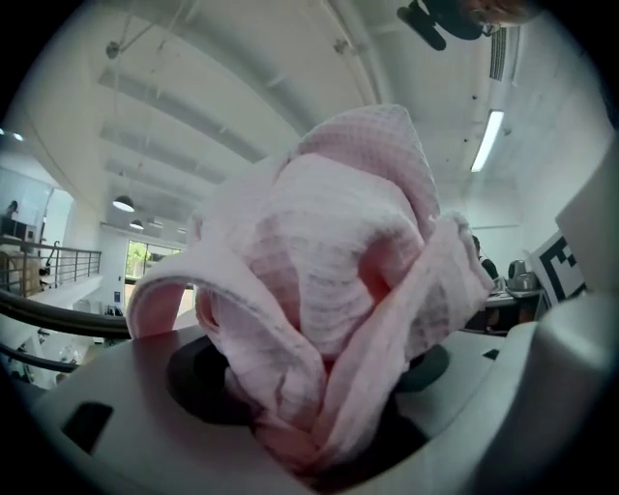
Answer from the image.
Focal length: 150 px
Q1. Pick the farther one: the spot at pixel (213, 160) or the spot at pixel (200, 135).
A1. spot at pixel (213, 160)

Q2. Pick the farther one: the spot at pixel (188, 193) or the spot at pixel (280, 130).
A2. spot at pixel (188, 193)

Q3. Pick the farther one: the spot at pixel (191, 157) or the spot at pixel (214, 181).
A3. spot at pixel (214, 181)

